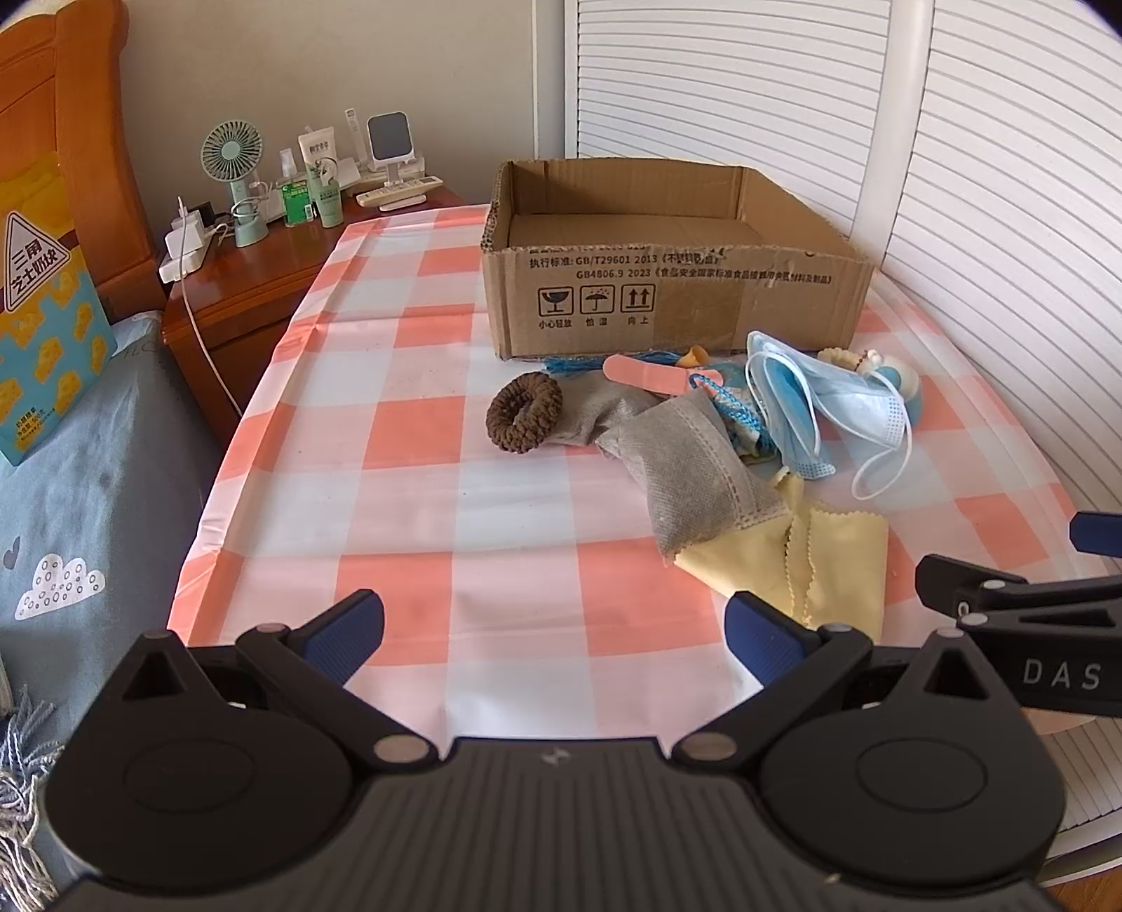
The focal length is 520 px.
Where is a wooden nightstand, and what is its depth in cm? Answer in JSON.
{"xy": [247, 292], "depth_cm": 55.3}
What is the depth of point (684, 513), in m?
0.225
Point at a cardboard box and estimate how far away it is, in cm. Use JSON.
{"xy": [602, 255], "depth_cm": 27.1}
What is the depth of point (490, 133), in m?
0.928
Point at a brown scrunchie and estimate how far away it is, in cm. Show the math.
Pixel: (527, 393)
Edges: (494, 443), (555, 381)
Size in pixels = sqrt((555 - 494)^2 + (443 - 381)^2) = 87 px
True size: about 4.4 cm
Distance from the camera = focal length * true size / size in pixels = 520 * 4.4 / 87 = 26.3 cm
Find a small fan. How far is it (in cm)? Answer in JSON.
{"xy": [231, 150], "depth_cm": 56.9}
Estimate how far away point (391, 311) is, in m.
0.376
